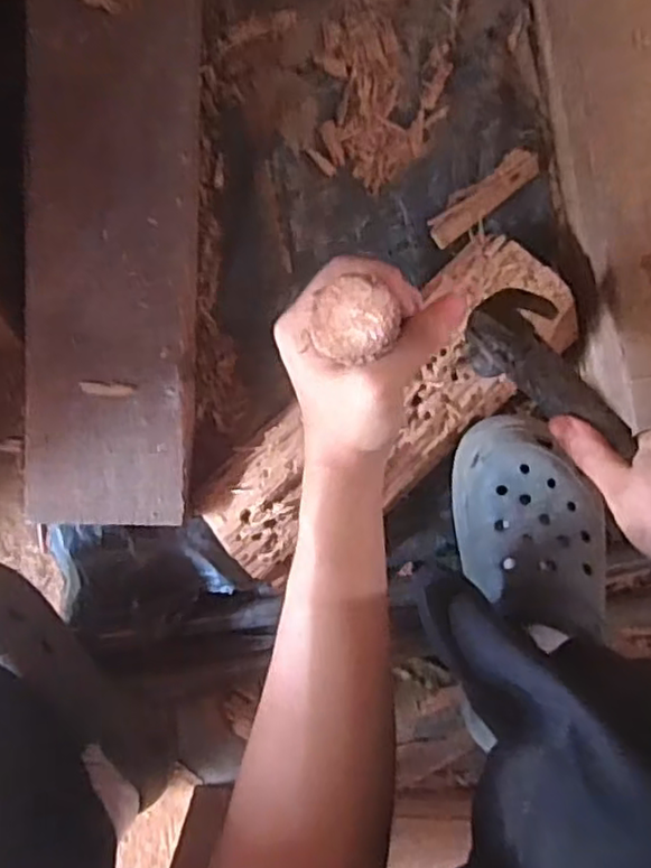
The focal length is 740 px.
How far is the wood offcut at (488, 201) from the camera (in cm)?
57.7
